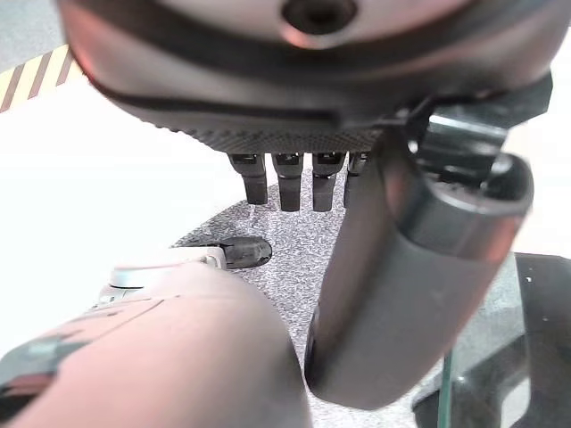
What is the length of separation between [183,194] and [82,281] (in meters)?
0.256

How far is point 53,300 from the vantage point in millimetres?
527

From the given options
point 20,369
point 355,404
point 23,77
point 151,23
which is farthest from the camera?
point 23,77

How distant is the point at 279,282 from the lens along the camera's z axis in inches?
23.18

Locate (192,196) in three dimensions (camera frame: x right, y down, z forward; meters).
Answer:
(-0.223, -0.058, 0.573)

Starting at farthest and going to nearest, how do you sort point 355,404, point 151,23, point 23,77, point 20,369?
point 23,77 → point 20,369 → point 355,404 → point 151,23

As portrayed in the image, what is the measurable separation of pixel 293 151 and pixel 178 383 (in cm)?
10.9

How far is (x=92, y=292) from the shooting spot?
53.9cm

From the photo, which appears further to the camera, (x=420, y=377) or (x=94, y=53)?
(x=420, y=377)

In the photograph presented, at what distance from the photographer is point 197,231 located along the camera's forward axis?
0.571 metres

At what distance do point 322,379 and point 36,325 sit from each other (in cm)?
68.1

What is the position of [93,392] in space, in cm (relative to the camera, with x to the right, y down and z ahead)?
(-8.1, 6.7, 10.7)

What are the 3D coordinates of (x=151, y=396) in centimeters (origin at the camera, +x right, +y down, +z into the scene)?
(-5.9, 6.9, 11.0)

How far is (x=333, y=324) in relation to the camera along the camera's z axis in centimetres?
8.0

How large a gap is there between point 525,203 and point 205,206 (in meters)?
0.578

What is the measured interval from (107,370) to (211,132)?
0.118 metres

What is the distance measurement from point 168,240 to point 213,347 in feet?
1.551

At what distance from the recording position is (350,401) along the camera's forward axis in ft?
0.308

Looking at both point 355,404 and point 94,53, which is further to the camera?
point 355,404

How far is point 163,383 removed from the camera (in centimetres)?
11.6

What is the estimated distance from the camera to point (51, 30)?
56.1cm

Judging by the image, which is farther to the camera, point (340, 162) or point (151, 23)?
point (340, 162)

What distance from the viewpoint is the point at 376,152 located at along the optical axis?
0.062 m
